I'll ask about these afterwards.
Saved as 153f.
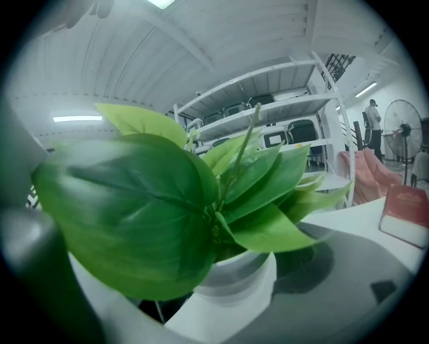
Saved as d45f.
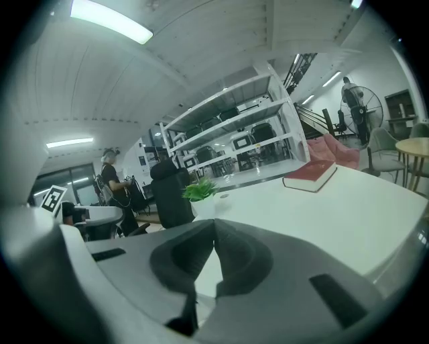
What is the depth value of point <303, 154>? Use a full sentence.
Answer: The camera sees point <303, 154> at a depth of 1.24 m.
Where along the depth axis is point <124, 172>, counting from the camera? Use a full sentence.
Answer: Point <124, 172> has a depth from the camera of 3.41 m.
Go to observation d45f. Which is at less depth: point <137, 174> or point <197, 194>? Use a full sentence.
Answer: From the camera's viewpoint, the closer of point <137, 174> and point <197, 194> is point <197, 194>.
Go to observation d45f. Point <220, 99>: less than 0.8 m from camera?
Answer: No
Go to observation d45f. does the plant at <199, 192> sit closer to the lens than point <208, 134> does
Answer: Yes
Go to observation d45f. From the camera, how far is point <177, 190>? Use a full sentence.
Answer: The camera is separated from point <177, 190> by 0.87 m.
